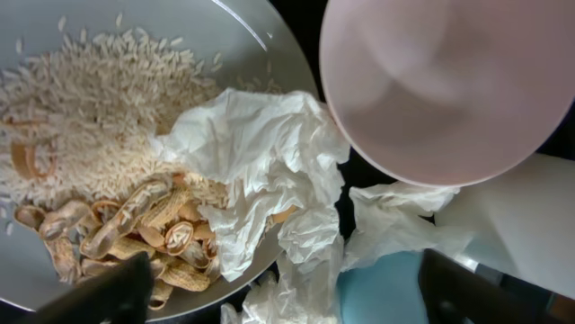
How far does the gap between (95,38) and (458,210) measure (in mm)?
206

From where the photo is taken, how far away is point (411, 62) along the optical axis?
0.558 ft

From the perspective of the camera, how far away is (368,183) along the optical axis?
18.5 cm

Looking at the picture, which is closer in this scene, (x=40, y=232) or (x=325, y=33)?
(x=325, y=33)

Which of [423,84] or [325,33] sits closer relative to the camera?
[325,33]

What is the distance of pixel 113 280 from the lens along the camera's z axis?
2.92 inches

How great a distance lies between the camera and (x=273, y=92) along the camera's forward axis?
155mm

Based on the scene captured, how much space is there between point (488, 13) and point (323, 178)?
0.120m

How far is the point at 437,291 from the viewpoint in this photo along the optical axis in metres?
0.084

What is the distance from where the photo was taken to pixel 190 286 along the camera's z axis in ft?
0.532

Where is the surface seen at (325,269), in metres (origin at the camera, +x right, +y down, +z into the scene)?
(0.019, 0.056, 0.154)

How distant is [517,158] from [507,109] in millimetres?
29

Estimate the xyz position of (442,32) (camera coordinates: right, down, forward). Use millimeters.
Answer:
(86, -72, 161)

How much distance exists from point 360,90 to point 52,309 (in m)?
0.157

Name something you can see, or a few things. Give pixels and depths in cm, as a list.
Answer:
- crumpled white tissue (261,153): 13.5 cm
- smooth round pink bowl (431,82): 17.4 cm
- shallow pale plate (243,37): 14.3 cm

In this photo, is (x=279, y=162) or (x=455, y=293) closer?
(x=455, y=293)

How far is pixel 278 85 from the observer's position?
15.5cm

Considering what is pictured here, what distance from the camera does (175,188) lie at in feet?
0.474
